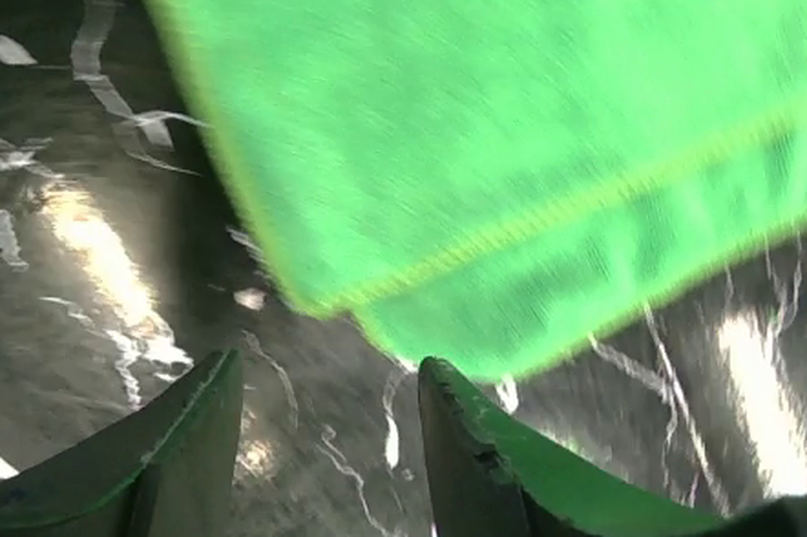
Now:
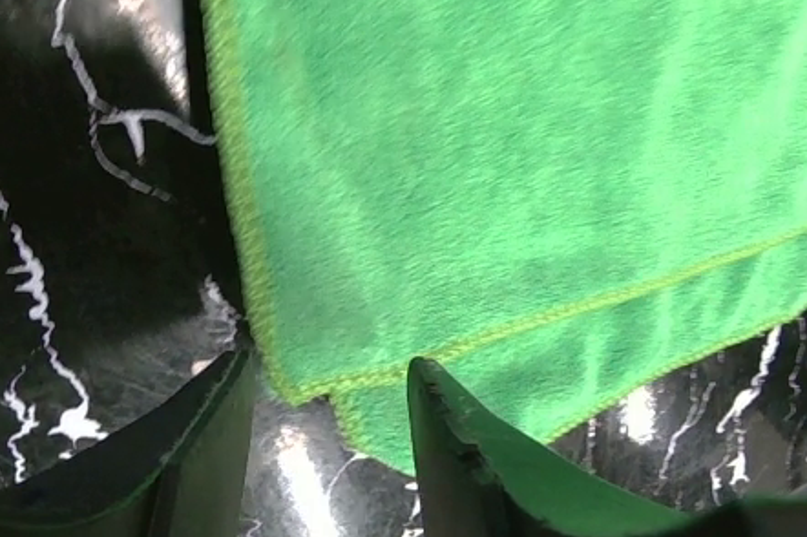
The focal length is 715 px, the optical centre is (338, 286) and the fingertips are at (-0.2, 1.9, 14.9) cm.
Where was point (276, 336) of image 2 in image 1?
[288, 263]
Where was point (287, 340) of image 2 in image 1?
[298, 265]
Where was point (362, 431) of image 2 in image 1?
[394, 339]
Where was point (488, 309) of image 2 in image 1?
[481, 220]
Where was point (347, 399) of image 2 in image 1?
[368, 311]
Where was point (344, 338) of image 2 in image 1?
[348, 259]
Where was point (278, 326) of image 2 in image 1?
[287, 254]
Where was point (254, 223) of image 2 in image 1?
[246, 177]
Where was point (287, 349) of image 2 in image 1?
[300, 272]
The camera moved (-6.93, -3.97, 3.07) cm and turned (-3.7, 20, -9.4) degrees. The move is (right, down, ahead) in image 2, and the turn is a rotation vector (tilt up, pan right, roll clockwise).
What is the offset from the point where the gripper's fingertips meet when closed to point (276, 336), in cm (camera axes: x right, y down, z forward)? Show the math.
In image 1: (288, 263)
Lens distortion: small
Corrected for the turn = (288, 263) rotated by (3.7, -20, 9.4) degrees = (29, 182)
Disparity in x = 29 - 276 = -247 px
Pixels from centre = 29 - 338 = -309 px
Depth = (focal length * move right - pixels from centre * move ahead) / disparity = (715 * (-6.93) - (-309) * 3.07) / (-247) = (-4954.95 - (-948.63)) / (-247) = -4006.32 / (-247) = 16.2 cm
Right of the camera = (x - centre x) * depth / focal length = (276 - 338) * 16.2 / 715 = -1.4 cm
Down from the camera = (y - centre y) * depth / focal length = (336 - 286) * 16.2 / 715 = 1.1 cm
Offset = (right, down, depth) - fingertips = (-1.4, 1.1, 16.2) - (-0.2, 1.9, 14.9) = (-1.2, -0.8, 1.3) cm
Between the fingers? maybe
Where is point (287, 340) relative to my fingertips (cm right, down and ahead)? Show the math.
In image 1: (298, 265)
Lens distortion: small
Corrected for the turn = (298, 265) rotated by (3.7, -20, 9.4) degrees = (40, 186)
Disparity in x = 40 - 287 = -247 px
Pixels from centre = 40 - 338 = -298 px
Depth = (focal length * move right - pixels from centre * move ahead) / disparity = (715 * (-6.93) - (-298) * 3.07) / (-247) = (-4954.95 - (-914.86)) / (-247) = -4040.09 / (-247) = 16.4 cm
Right of the camera = (x - centre x) * depth / focal length = (287 - 338) * 16.4 / 715 = -1.2 cm
Down from the camera = (y - centre y) * depth / focal length = (340 - 286) * 16.4 / 715 = 1.2 cm
Offset = (right, down, depth) - fingertips = (-1.2, 1.2, 16.4) - (-0.2, 1.9, 14.9) = (-1.0, -0.7, 1.5) cm
Between the fingers? maybe
